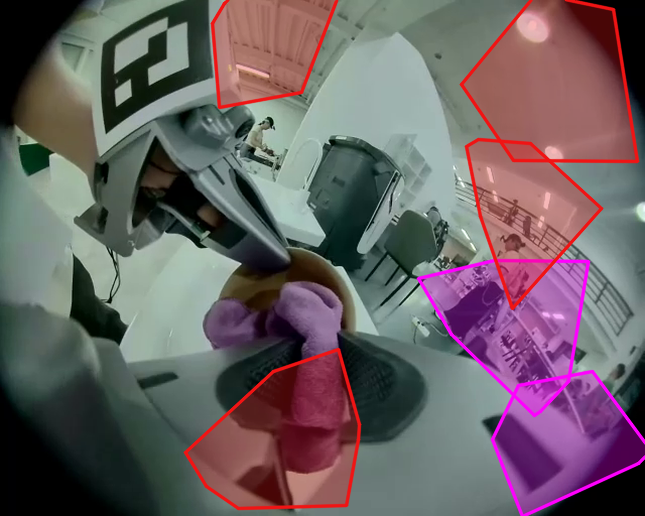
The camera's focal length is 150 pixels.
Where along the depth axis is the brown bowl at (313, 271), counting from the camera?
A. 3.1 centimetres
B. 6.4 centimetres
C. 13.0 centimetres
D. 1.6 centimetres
C. 13.0 centimetres

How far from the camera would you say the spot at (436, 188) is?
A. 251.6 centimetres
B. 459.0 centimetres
A. 251.6 centimetres

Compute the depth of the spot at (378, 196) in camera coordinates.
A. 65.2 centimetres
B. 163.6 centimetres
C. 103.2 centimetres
C. 103.2 centimetres

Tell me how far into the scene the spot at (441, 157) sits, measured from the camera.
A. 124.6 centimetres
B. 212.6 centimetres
B. 212.6 centimetres

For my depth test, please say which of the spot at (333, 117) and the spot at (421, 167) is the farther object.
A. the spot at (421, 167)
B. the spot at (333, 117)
A. the spot at (421, 167)

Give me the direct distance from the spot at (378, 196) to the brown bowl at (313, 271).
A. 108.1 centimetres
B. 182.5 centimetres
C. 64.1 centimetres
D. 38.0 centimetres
A. 108.1 centimetres

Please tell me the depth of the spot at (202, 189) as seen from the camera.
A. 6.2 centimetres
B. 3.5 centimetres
A. 6.2 centimetres

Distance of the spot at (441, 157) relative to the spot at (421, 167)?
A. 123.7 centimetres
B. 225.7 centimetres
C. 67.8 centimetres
C. 67.8 centimetres

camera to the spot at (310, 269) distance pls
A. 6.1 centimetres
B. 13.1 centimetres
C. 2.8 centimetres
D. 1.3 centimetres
B. 13.1 centimetres

